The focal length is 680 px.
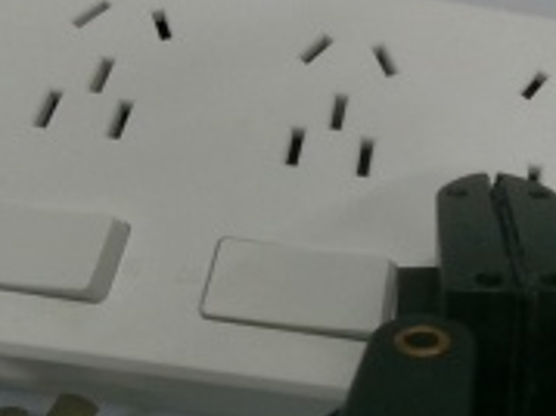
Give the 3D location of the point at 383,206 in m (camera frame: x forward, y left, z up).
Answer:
(0.116, -0.019, 0.000)

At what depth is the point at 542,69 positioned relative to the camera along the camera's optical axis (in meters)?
0.13

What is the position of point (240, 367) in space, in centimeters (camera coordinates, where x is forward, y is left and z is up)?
(10.5, 0.5, -2.4)

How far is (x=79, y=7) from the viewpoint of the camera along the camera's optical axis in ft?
0.46

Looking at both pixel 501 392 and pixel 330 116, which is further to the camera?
pixel 330 116

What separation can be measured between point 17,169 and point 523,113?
0.296ft

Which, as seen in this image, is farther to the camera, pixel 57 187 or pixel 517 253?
pixel 57 187

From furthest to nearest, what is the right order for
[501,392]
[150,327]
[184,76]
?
[184,76], [150,327], [501,392]

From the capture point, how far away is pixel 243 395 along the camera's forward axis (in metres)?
0.11

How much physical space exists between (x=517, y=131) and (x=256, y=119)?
4.9 centimetres

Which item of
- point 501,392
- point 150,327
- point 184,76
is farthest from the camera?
point 184,76

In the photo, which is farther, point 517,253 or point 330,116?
point 330,116

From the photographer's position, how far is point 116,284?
0.11 metres

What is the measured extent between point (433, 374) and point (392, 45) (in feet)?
0.28

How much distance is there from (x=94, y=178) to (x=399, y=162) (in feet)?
0.17

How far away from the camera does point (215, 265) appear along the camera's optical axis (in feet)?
0.37

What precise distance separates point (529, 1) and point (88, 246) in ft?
0.42

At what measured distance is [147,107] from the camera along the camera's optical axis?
0.13m

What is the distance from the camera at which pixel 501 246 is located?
0.270 feet

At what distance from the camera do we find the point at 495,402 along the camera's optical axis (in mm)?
78

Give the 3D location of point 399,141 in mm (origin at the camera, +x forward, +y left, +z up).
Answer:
(123, -22, 12)

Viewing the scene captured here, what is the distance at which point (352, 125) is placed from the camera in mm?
125

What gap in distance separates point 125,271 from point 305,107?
4.3 cm
